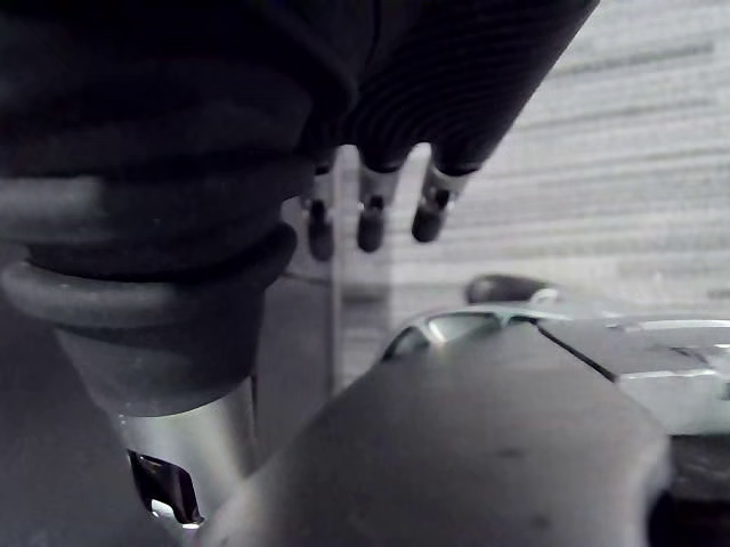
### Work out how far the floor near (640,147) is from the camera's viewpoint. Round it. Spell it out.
forty-six centimetres

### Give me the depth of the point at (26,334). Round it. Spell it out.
twelve centimetres

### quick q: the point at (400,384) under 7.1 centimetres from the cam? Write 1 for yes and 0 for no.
0

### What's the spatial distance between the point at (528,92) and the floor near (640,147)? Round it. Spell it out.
fifty-three centimetres

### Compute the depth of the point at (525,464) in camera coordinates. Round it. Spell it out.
six centimetres

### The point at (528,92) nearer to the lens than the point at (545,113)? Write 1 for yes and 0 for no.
1

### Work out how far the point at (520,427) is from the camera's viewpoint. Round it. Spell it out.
nine centimetres

